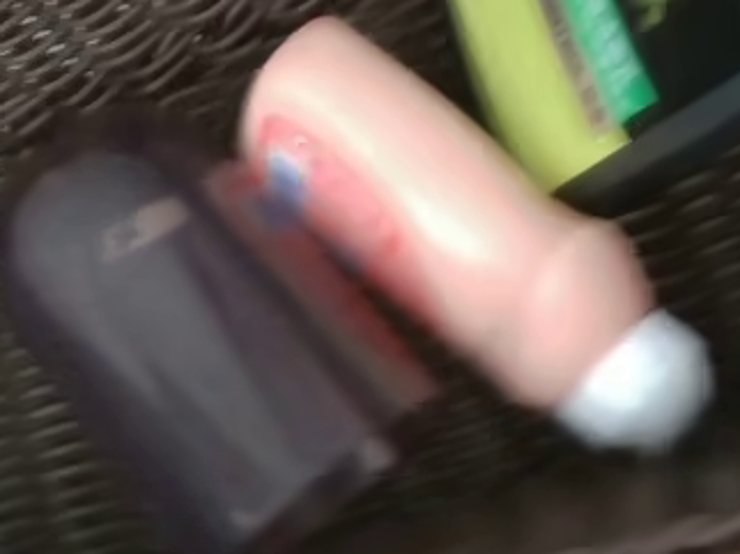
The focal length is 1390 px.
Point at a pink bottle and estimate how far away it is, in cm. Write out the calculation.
Pixel: (456, 233)
Edges: (266, 65), (694, 421)
Apparent size = √((694 - 266)² + (421 - 65)²) = 557 px
True size ≈ 12.1 cm
Depth = focal length × true size / apparent size = 1390 × 12.1 / 557 = 30.2 cm
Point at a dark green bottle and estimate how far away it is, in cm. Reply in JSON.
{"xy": [665, 1], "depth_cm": 24.8}
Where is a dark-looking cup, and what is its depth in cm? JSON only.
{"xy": [182, 371], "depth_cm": 31.0}
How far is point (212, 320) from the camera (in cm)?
30.9
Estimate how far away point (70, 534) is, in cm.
36.9
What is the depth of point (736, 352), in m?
0.32
